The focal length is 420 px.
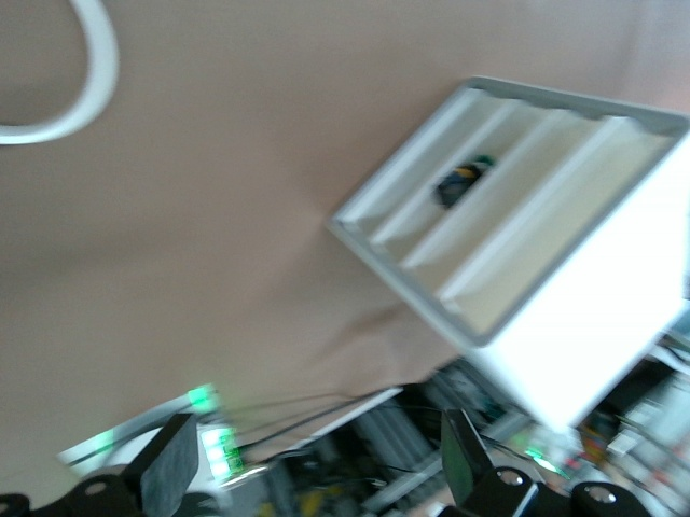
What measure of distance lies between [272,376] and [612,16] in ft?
2.59

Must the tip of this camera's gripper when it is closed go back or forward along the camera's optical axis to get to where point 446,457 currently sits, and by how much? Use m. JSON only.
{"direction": "back", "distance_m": 0.024}

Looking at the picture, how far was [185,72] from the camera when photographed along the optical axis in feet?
1.32

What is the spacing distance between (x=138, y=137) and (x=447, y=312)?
350 mm

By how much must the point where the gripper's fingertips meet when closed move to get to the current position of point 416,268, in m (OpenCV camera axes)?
(0.085, -0.056, 0.296)

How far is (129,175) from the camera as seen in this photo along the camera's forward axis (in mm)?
422

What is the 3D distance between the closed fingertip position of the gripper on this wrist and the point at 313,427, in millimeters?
694

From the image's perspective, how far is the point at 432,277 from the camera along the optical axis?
1.467 feet

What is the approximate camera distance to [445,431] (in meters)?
0.14

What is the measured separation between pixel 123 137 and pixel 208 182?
0.311ft

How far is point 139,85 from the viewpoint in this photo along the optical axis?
38.7cm

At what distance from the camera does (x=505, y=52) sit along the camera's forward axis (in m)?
0.58

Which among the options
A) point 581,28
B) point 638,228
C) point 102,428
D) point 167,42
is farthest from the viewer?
point 581,28

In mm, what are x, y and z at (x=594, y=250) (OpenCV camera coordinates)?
(230, -12, 387)

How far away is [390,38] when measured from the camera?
489mm

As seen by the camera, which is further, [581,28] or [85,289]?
[581,28]

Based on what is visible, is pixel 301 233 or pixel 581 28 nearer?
pixel 301 233

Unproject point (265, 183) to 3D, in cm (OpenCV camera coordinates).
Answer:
(-9.9, -9.6, 50.2)

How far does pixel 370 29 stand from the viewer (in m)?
0.47

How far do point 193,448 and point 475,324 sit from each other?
0.993 ft

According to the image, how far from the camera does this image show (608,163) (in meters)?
0.40

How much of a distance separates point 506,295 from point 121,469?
1.142 feet

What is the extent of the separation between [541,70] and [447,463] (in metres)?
0.67

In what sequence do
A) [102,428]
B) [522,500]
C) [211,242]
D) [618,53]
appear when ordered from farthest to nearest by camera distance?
[618,53] > [102,428] > [211,242] > [522,500]

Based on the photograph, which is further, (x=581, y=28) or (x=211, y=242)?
(x=581, y=28)

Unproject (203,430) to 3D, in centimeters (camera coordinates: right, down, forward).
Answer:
(-22.3, 25.7, 63.9)

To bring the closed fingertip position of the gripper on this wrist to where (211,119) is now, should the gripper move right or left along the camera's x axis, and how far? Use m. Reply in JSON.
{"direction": "left", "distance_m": 0.132}
